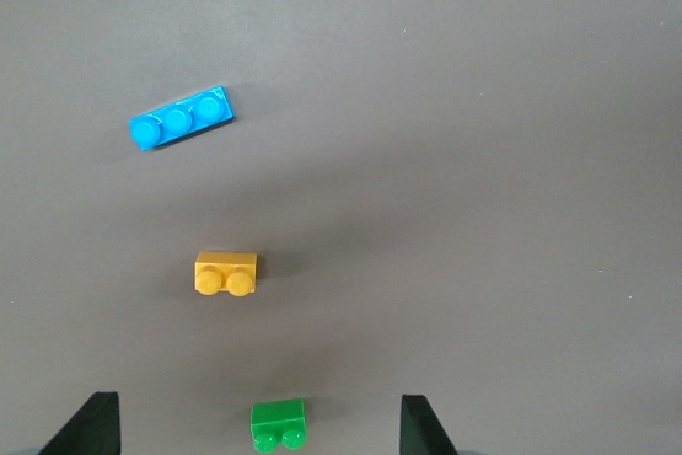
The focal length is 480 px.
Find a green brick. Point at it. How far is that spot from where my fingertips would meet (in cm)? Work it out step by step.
Where the fingertips would meet: pixel (262, 404), depth: about 16.4 cm
Green brick: pixel (277, 421), depth: about 54.2 cm
Ahead = object depth - fingertip depth = 54.2 - 16.4 = 37.8 cm
Right of the fingertips: about -0.7 cm
Down from the fingertips: about 16.2 cm
Straight-line distance = sqrt(ahead^2 + right^2 + down^2) = sqrt(37.8^2 + (-0.7)^2 + 16.2^2) = 41.1 cm
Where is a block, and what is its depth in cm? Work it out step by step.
Pixel: (181, 119)
Edges: (133, 137), (227, 102)
Apparent size = sqrt((227 - 133)^2 + (137 - 102)^2) = 100 px
Real size: about 9.3 cm
Depth = focal length * real size / apparent size = 480 * 9.3 / 100 = 44.6 cm
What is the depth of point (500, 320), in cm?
56.7
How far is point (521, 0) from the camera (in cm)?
47.2
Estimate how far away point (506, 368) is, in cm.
58.5
